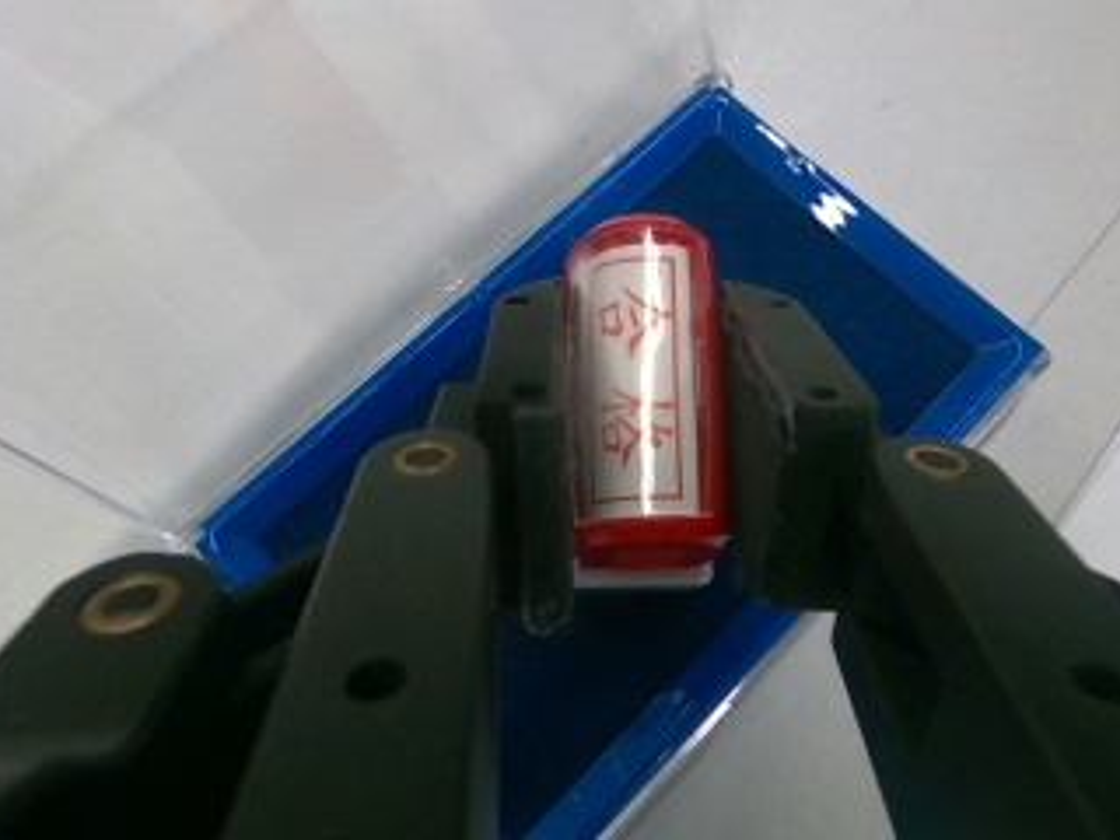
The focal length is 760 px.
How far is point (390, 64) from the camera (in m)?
0.175
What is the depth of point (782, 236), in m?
0.146
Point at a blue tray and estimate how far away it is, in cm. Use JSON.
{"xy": [617, 687], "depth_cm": 12.4}
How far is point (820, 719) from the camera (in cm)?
13.5
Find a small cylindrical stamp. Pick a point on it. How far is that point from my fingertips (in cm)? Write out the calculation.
Where the fingertips would meet: at (621, 387), depth ≈ 10.8 cm
Small cylindrical stamp: at (642, 285), depth ≈ 10.2 cm
Ahead = object depth − fingertip depth = 10.2 − 10.8 = -0.6 cm
Right of the fingertips ≈ 0.3 cm
Down from the fingertips ≈ -1.3 cm
Distance = √(ahead² + right² + down²) = √((-0.6)² + 0.3² + (-1.3)²) = 1.5 cm
